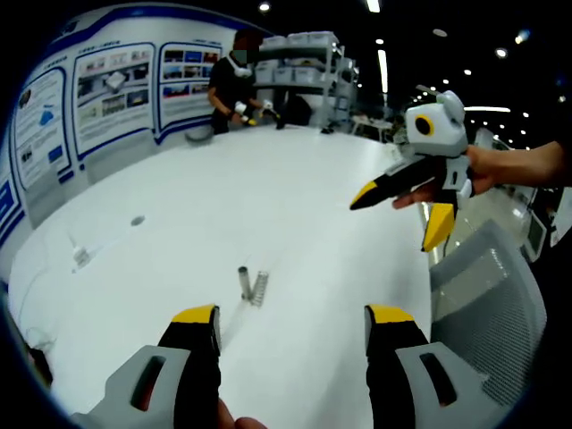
| distance from camera to the spot at <407, 227> | 39 centimetres |
| the spot at <258, 206> distance from lens | 42 centimetres |
| est. distance the spot at <206, 120> to the spot at <258, 206> | 239 centimetres |
| the spot at <206, 120> camera distance | 213 centimetres |
| the spot at <317, 93> or the spot at <316, 147> nearer camera | the spot at <316, 147> |
| d(the spot at <317, 93>, the spot at <280, 298>) | 284 centimetres |
| sensor-to-spot at <233, 276> distance | 26 centimetres |
